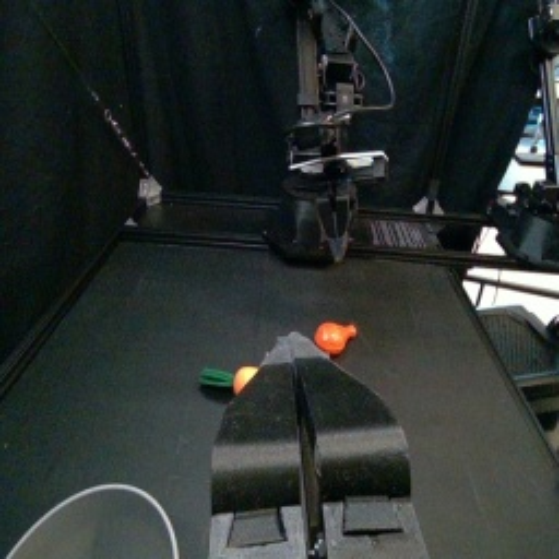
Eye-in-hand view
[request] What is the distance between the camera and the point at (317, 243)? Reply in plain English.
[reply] I'd say 79.6 centimeters.
